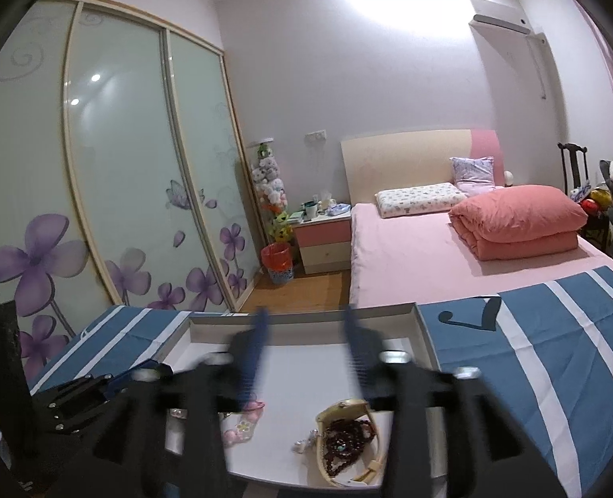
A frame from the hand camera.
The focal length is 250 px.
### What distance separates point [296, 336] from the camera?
29.9 cm

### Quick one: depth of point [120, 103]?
81.1 cm

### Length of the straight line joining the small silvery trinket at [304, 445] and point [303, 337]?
14.7 cm

